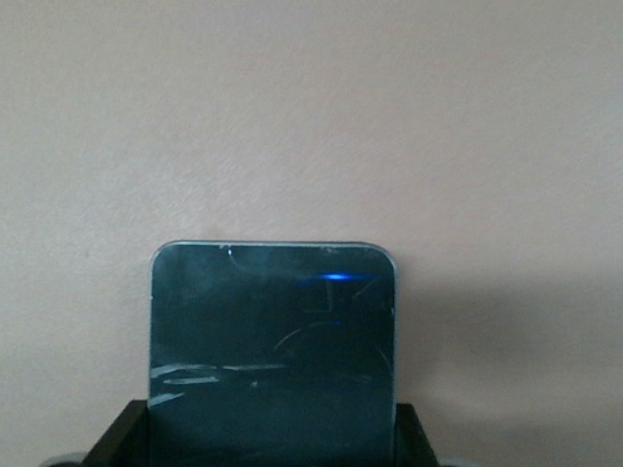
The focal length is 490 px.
What distance is the black phone at x=273, y=357 from the camera at?
144 millimetres

At what distance from the camera does the spot at pixel x=582, y=424 appear?
159 millimetres

What's the depth of the spot at pixel x=34, y=206 in this frame?
181 millimetres

whats closer to the camera the spot at pixel x=254, y=155 or the spot at pixel x=328, y=427
The spot at pixel x=328, y=427

